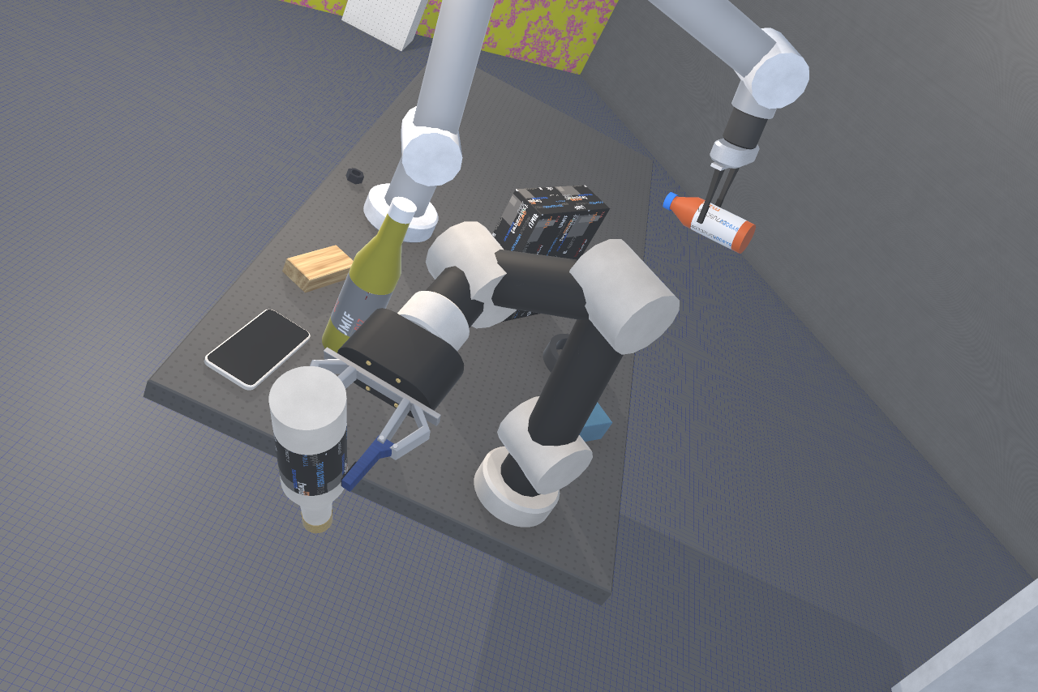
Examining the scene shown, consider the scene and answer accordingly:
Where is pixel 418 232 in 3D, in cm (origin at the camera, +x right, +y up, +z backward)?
(-16.1, 18.2, -139.6)

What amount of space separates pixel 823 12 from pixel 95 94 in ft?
9.188

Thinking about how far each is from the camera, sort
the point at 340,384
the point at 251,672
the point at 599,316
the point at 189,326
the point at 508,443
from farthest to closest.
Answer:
1. the point at 189,326
2. the point at 251,672
3. the point at 508,443
4. the point at 599,316
5. the point at 340,384

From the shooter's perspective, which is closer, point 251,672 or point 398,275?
point 398,275

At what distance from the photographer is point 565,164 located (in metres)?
1.917

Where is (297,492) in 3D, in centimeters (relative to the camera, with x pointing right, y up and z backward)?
(-19.4, -12.8, -76.4)

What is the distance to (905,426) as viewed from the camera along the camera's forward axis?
333.9 centimetres

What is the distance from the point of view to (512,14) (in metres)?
4.384

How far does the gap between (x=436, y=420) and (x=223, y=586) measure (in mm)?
1038

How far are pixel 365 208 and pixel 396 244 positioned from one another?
1.271 ft

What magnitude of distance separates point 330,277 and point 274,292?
3.36 inches

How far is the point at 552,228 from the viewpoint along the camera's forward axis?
49.15 inches

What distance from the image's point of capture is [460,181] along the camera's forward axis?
64.67 inches

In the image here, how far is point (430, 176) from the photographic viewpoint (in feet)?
4.389

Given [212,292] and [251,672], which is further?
[212,292]

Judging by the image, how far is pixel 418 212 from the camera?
140.1cm

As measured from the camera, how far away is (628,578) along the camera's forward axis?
7.031 ft
